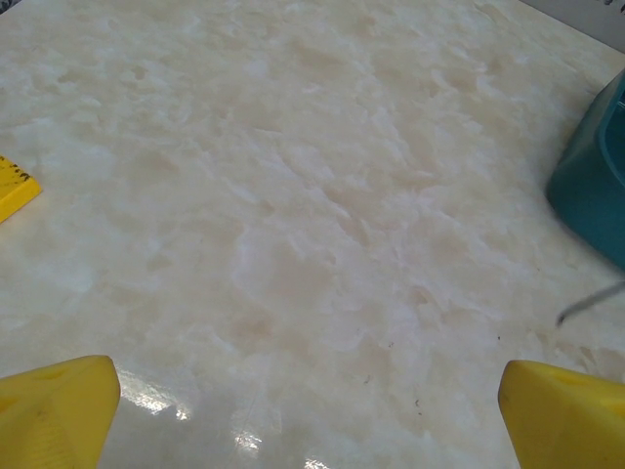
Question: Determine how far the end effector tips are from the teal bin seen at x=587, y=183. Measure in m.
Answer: 0.297 m

